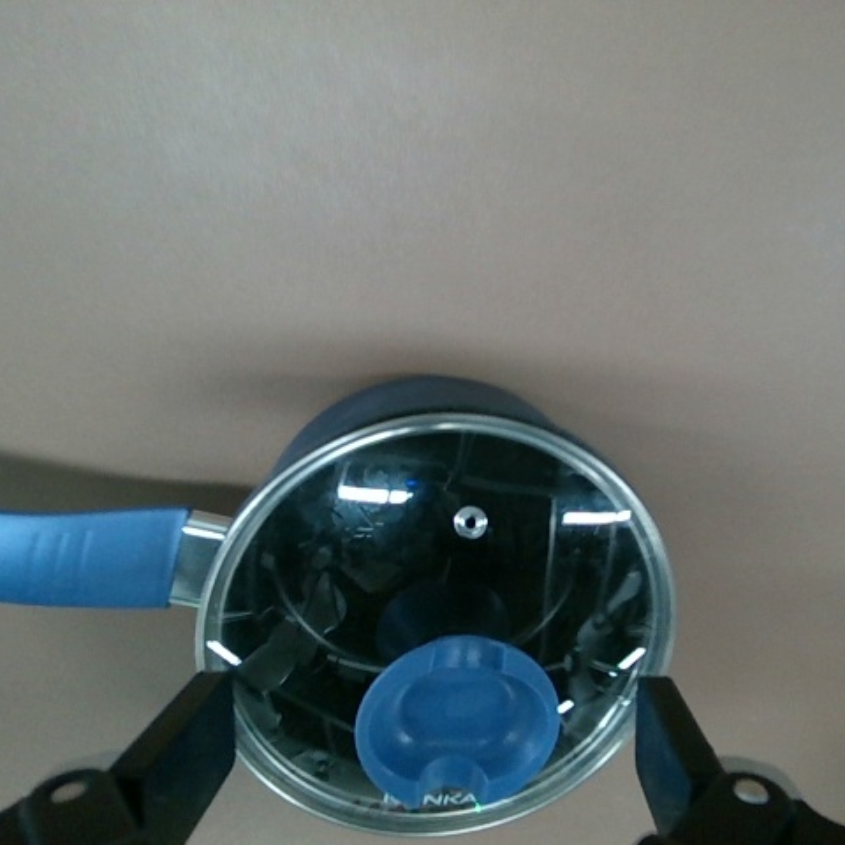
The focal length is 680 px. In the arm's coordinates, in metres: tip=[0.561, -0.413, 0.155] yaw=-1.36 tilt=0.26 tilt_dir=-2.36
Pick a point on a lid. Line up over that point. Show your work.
Lid: pixel (423, 529)
Where the gripper would land: (418, 542)
Offset right in the picture ≈ 0.002 m
Offset up in the picture ≈ 0.005 m
Picture right, in the arm's axes = (cos(yaw), sin(yaw)) = (cos(-1.36), sin(-1.36)) = (0.209, -0.978)
Picture up, in the arm's axes = (-sin(yaw), cos(yaw)) = (0.978, 0.209)
Move = offset right × picture right + offset up × picture up = 0.002 × (0.209, -0.978) + 0.005 × (0.978, 0.209) = (0.005, -0.001) m
New position = tip + move = (0.561, -0.413) + (0.005, -0.001) = (0.566, -0.414) m
Distance to move = √(0.005² + (-0.001)²) = 0.005 m
Lined up before the move (within 0.02 m)? 0.005 < 0.02, so yes
